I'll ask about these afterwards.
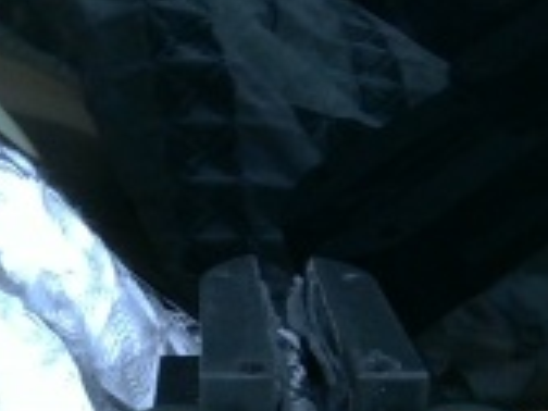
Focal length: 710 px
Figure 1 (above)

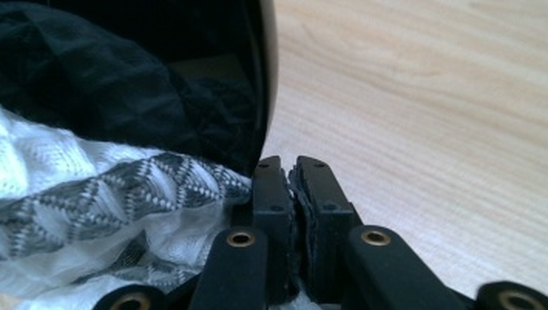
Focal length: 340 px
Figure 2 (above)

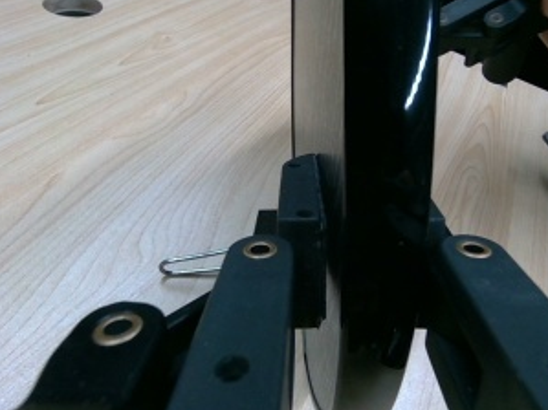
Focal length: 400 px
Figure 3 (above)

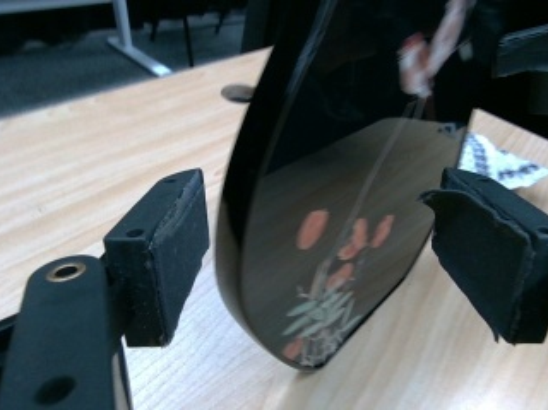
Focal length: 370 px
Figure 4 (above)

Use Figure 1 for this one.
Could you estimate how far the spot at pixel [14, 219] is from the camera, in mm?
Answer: 113mm.
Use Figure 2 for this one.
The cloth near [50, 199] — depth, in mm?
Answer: 61mm.
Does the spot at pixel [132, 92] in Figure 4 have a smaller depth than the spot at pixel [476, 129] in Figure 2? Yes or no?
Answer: No.
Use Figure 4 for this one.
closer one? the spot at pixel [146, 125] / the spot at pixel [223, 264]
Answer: The spot at pixel [223, 264].
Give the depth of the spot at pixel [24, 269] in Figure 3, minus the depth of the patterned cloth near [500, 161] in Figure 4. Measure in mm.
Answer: -145mm.
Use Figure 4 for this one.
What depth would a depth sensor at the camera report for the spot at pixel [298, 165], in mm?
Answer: 113mm.
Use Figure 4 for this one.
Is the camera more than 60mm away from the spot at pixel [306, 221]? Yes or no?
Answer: Yes.
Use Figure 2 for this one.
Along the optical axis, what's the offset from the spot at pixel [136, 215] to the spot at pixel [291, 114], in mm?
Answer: 85mm.
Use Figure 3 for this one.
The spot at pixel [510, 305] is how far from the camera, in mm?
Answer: 59mm.
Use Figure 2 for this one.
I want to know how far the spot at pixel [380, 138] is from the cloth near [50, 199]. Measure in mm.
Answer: 121mm.
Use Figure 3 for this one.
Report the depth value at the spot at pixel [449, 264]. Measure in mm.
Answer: 70mm.
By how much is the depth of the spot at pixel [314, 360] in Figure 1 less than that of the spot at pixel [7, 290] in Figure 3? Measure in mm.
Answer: 113mm.
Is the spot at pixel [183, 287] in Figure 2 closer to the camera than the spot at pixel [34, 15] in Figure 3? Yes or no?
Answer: Yes.
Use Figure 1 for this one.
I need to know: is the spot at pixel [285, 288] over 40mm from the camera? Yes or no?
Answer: Yes.
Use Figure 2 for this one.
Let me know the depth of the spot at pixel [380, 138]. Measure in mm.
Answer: 144mm.
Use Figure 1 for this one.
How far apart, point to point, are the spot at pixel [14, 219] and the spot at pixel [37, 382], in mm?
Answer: 29mm.
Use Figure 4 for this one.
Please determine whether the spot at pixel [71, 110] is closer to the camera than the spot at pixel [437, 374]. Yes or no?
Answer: No.
